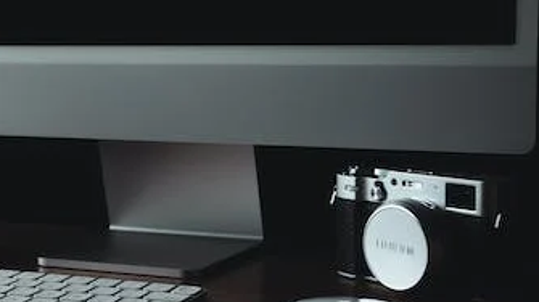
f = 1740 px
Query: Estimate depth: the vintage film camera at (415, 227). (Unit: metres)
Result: 1.145
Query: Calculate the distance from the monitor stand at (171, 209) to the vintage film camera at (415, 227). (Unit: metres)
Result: 0.247
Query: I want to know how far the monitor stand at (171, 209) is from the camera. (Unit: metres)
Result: 1.336
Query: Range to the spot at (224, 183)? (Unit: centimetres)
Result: 131.2
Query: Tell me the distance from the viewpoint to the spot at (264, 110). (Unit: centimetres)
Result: 119.2
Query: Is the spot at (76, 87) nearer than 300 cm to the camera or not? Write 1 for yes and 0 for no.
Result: 1
